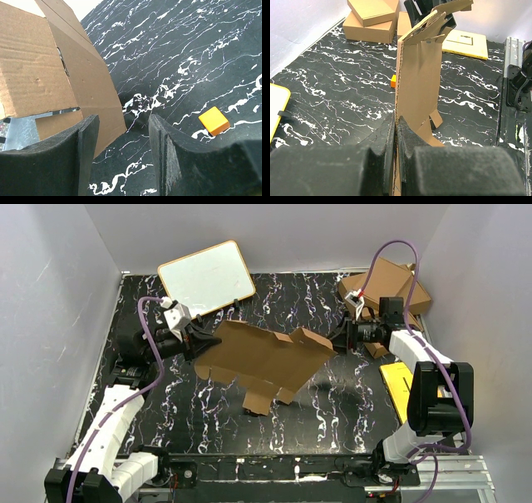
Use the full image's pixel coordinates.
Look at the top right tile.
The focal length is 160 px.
| depth of the point at (308, 77) | 529 millimeters |
| camera range to the point at (392, 78) | 502 millimeters |
| nearer the camera, the point at (426, 20) or the point at (489, 66) | The point at (426, 20) |
